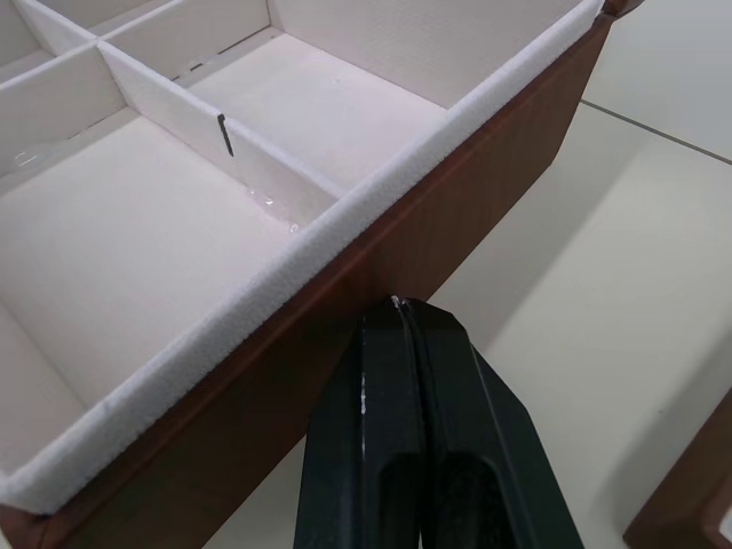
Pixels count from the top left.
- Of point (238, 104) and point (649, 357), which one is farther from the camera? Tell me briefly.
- Point (238, 104), by depth.
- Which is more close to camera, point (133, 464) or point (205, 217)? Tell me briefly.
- Pretty sure it's point (133, 464).
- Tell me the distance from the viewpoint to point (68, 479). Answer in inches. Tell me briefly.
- The depth is 2.3 inches.
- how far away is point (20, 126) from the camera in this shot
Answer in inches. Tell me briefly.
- Somewhere near 6.2 inches.
